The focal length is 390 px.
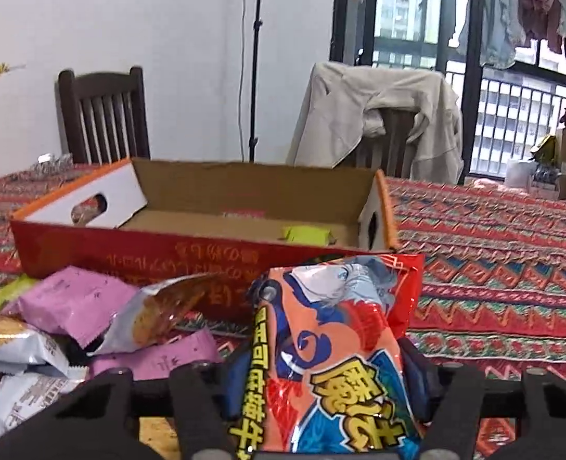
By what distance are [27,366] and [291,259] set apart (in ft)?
0.594

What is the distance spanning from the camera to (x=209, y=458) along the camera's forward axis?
0.055 meters

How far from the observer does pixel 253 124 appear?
1790 millimetres

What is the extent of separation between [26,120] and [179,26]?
903mm

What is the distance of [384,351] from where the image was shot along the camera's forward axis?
10.7 cm

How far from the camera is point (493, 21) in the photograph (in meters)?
1.956

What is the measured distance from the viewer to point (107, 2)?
0.945 meters

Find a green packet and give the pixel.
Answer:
(309,234)

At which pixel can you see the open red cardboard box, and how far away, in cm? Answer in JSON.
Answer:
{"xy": [202, 254], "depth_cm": 25.4}

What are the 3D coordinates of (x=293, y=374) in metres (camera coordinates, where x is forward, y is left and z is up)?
(0.105, -0.002, -0.041)

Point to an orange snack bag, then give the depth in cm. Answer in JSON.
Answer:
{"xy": [337, 348], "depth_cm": 11.2}

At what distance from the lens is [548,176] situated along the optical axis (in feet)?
10.106

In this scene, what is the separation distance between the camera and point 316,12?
1.727 metres

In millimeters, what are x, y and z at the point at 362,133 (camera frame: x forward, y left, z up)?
(1163, -241, 301)

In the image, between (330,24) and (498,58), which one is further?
(498,58)

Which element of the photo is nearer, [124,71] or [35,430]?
[35,430]

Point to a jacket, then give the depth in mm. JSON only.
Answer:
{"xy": [347, 104], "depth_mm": 1158}

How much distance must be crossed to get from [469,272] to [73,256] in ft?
1.191

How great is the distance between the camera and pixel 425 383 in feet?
0.285

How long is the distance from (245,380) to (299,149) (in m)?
1.168

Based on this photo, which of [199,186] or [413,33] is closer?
[199,186]
